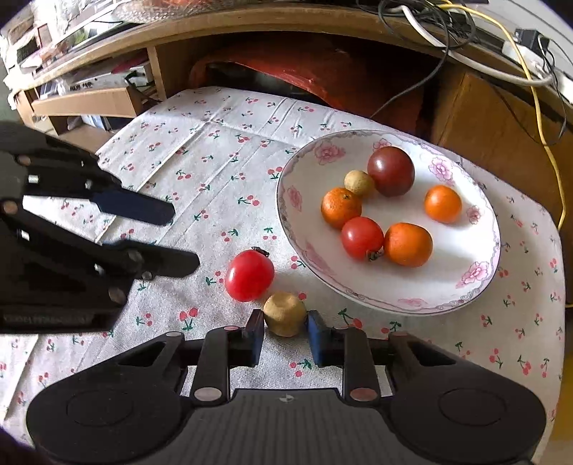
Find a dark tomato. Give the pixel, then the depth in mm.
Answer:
[391, 171], 195 mm

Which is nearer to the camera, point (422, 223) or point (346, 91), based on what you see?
point (422, 223)

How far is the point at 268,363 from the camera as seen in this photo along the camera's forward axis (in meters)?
0.156

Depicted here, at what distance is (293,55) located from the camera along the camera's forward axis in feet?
0.995

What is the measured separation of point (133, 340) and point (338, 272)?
0.502 feet

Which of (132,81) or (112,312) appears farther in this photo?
(132,81)

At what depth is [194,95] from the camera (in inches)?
13.26

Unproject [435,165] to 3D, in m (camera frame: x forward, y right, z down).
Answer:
(0.220, 0.143, -0.084)

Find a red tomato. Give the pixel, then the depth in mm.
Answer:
[362,236], 171 mm

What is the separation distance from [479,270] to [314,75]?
294 mm

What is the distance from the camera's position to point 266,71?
0.298m

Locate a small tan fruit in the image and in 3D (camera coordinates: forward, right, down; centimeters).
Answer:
(285, 313), at (14.1, -0.1, 3.3)

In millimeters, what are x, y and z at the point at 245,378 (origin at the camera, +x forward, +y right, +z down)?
(151, -26, 79)

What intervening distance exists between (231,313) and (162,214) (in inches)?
3.15

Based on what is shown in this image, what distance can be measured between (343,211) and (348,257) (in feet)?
0.110

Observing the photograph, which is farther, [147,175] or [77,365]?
[147,175]

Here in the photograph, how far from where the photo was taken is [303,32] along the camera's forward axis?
32.0 centimetres

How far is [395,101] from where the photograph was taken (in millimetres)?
349

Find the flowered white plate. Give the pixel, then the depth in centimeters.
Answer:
(480, 286), 14.2 centimeters

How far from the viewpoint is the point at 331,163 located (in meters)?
0.230

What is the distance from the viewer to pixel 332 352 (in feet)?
0.324
